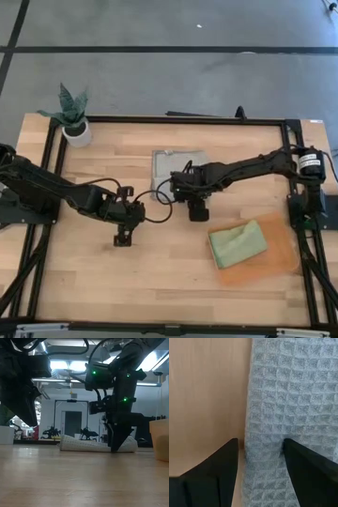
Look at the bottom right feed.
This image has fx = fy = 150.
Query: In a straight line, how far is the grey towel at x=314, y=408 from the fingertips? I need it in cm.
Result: 4.7 cm
